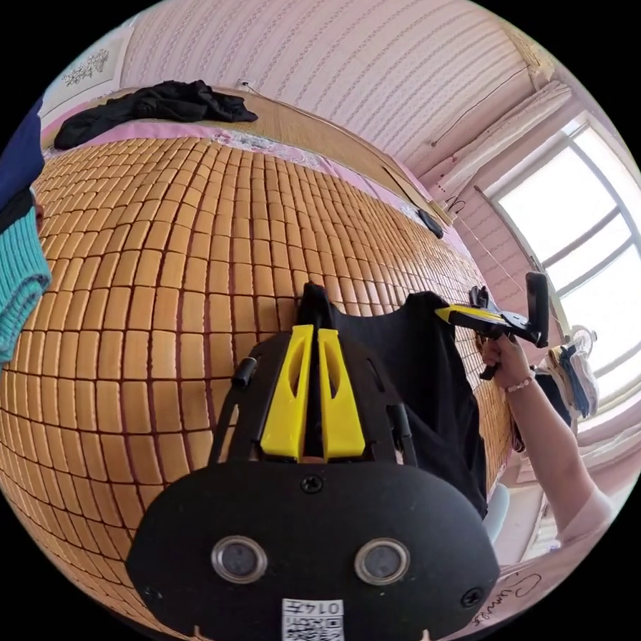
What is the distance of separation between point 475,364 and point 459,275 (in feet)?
1.27

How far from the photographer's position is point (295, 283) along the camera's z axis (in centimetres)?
23.6

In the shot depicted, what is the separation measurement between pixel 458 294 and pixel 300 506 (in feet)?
2.29

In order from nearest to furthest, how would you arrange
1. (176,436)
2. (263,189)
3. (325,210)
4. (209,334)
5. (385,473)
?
(385,473) → (176,436) → (209,334) → (263,189) → (325,210)

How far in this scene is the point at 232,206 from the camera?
23.6 centimetres

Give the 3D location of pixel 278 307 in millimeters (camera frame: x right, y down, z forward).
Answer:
(-44, -13, 211)

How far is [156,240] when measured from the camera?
156 mm

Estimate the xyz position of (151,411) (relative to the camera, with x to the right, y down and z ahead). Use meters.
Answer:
(-0.127, 0.067, 0.109)

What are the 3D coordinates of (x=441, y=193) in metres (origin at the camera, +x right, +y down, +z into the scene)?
(1.043, -1.098, 1.355)

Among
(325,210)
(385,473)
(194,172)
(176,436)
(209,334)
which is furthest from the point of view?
(325,210)

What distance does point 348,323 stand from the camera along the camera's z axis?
0.26 meters

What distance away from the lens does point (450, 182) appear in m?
1.26

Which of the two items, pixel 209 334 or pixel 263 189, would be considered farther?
pixel 263 189

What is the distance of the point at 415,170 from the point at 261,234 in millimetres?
2001

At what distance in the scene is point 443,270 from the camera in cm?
55.4

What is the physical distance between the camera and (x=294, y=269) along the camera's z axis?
244mm

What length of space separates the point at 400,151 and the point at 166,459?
205.9 centimetres

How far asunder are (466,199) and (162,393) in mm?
2212

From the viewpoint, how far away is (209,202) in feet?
0.72

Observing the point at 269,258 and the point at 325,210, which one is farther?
the point at 325,210

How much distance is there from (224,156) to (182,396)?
1.328 feet

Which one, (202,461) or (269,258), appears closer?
(202,461)

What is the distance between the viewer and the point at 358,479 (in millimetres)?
45
